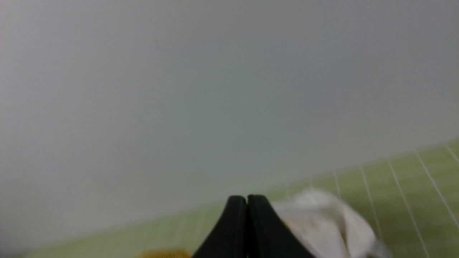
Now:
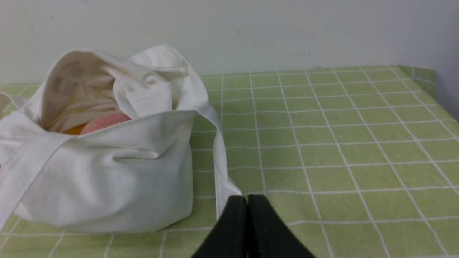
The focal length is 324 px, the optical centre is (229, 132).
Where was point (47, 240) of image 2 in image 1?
out of view
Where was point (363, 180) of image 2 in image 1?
out of view
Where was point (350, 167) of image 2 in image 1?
out of view
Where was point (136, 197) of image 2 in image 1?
out of view
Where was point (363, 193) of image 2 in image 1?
out of view
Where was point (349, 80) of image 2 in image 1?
out of view
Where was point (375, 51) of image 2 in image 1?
out of view
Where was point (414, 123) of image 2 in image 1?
out of view
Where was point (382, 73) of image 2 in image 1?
out of view
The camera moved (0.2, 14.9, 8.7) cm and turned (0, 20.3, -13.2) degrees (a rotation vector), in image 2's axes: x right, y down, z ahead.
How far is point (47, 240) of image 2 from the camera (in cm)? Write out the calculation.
Match in image 1: out of view, so can't triangulate
Depth by eye ≈ 30.0 cm
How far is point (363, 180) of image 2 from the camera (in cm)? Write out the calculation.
Match in image 1: out of view, so can't triangulate
Depth by eye ≈ 36.0 cm
